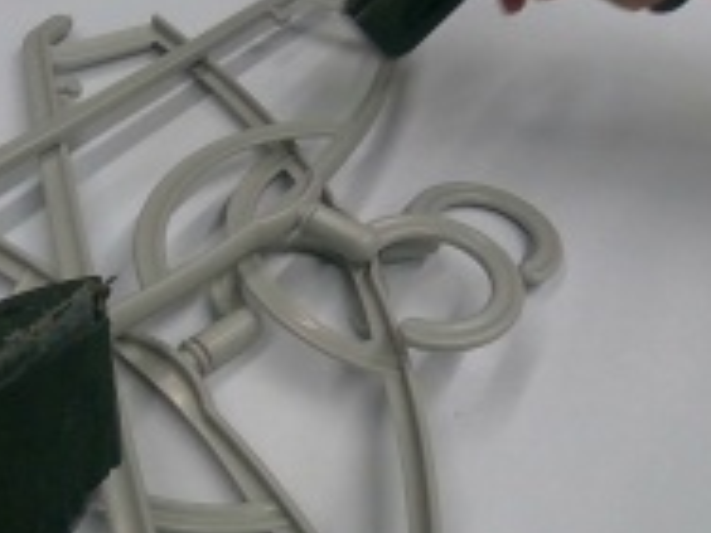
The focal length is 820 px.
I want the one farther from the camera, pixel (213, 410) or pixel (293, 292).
Pixel (293, 292).

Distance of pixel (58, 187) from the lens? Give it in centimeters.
32.1 centimeters.

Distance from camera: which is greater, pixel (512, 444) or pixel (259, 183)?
Pixel (259, 183).

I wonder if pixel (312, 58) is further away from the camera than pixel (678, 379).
Yes.

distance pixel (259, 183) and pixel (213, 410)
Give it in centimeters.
10.6 centimeters.

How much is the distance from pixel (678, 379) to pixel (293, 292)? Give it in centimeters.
14.9 centimeters.

